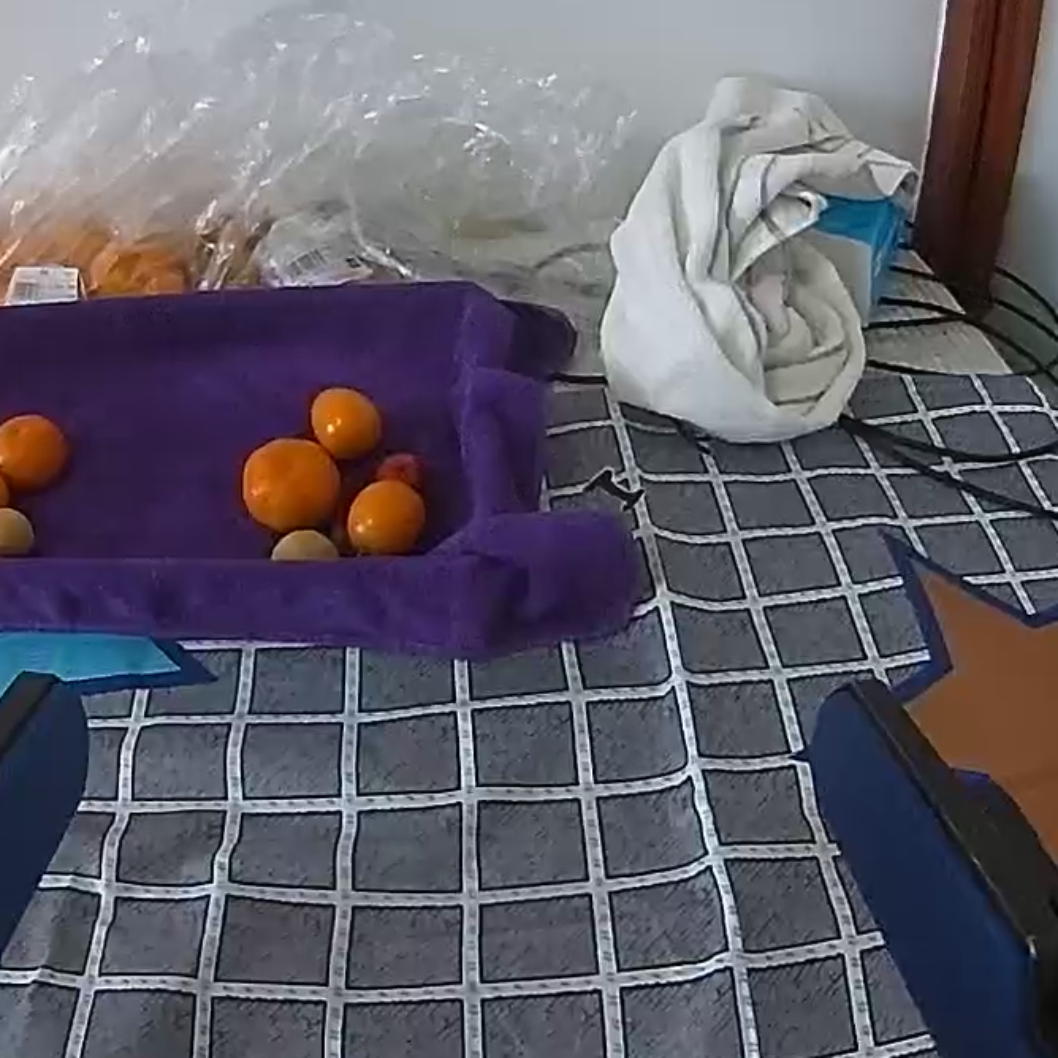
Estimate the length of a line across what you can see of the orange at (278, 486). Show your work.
Real size ≈ 4.3 cm
Endpoints: (241, 486), (339, 486)
Size in the image = 339 − 241 = 98 px
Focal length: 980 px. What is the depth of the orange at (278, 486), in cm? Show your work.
Depth = focal length × real size ÷ size in the image = 980 × 4.3 ÷ 98 = 43.0 cm
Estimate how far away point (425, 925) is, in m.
0.291
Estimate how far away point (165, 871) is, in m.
0.308
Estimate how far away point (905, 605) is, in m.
0.375
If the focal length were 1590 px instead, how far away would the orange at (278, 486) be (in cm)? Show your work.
Depth = focal length × real size ÷ size in the image = 1590 × 4.3 ÷ 98 = 69.8 cm
